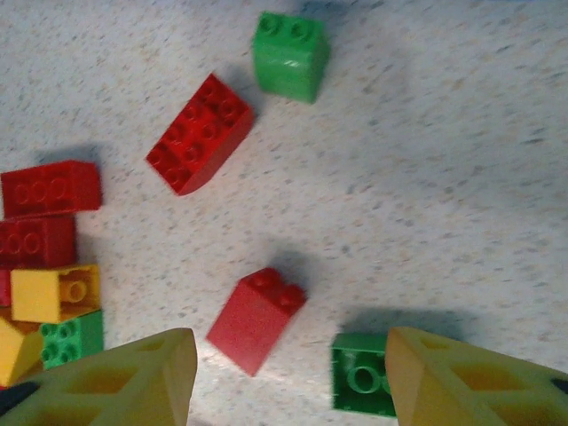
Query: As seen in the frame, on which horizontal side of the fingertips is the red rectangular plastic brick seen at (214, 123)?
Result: left
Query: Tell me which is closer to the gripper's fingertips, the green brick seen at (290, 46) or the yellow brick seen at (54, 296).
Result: green brick
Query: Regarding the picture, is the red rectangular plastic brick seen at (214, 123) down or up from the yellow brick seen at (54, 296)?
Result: up
